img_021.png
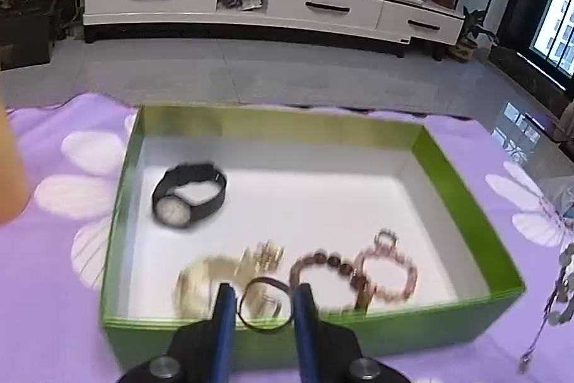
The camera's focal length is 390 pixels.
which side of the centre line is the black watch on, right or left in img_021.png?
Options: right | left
left

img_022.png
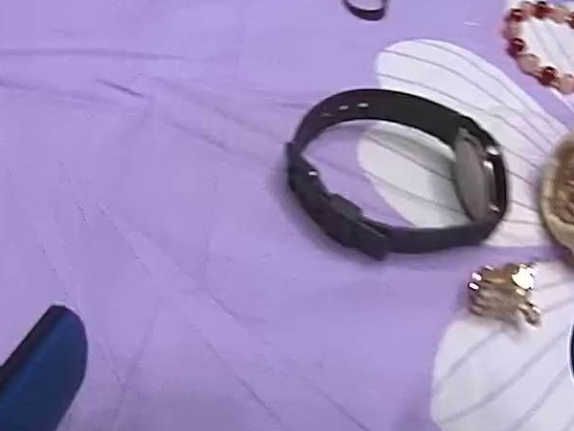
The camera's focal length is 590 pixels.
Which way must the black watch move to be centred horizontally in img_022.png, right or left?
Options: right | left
left

